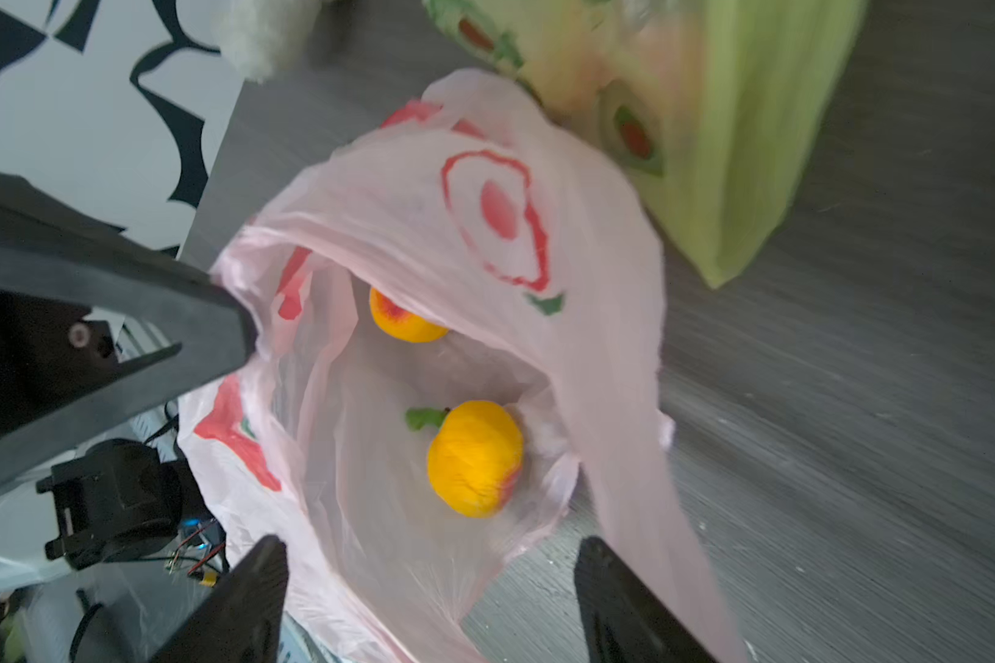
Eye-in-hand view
Q: Please report the distance between the fingertips and the peach at pixel (475, 456). I need it in cm.
A: 10.6 centimetres
